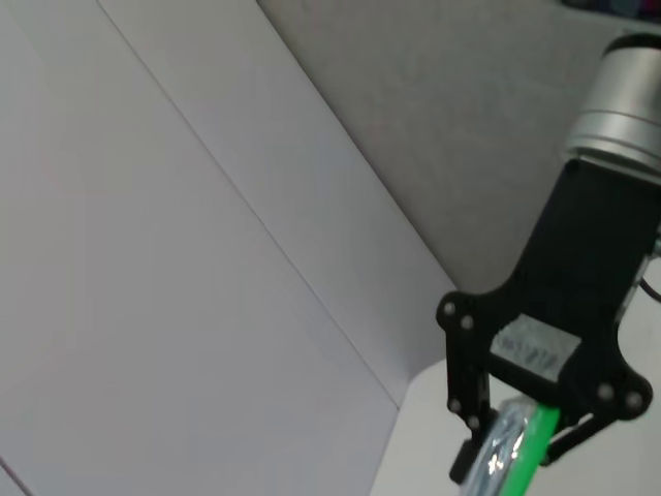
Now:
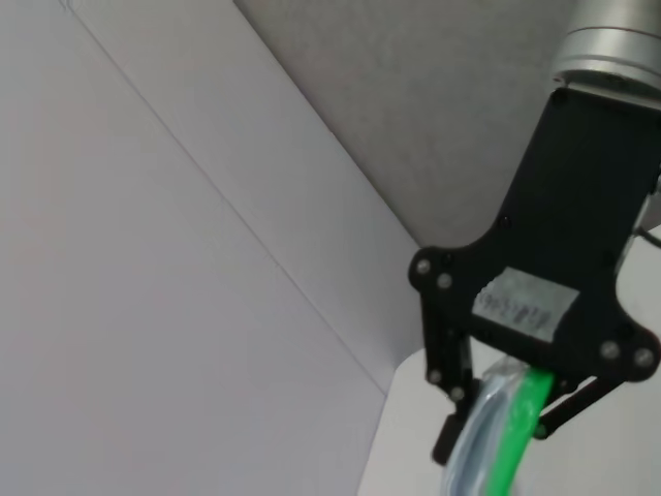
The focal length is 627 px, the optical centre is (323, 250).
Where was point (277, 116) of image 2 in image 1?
[301, 129]
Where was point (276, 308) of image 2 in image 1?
[294, 318]
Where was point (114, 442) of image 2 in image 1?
[136, 444]
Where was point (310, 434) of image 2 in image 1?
[323, 443]
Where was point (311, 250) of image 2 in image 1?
[330, 262]
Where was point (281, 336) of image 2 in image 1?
[298, 346]
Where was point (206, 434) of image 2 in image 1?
[223, 439]
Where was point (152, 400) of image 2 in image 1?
[173, 404]
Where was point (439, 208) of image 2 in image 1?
[458, 224]
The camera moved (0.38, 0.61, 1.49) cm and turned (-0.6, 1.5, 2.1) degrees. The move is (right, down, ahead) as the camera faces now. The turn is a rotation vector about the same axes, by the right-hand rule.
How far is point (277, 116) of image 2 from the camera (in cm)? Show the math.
Same point in image 1: (301, 129)
Lens distortion: small
Without the rotation = (301, 129) rotated by (0.6, -1.5, -2.1) degrees = (280, 123)
Parallax in y = 123 − 116 = 7 px, too small to triangulate
Depth ≈ 82.4 cm
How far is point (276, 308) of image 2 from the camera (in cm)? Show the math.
Same point in image 1: (294, 318)
Lens distortion: small
Without the rotation = (294, 318) rotated by (0.6, -1.5, -2.1) degrees = (280, 313)
Parallax in y = 313 − 308 = 5 px, too small to triangulate
Depth ≈ 65.1 cm
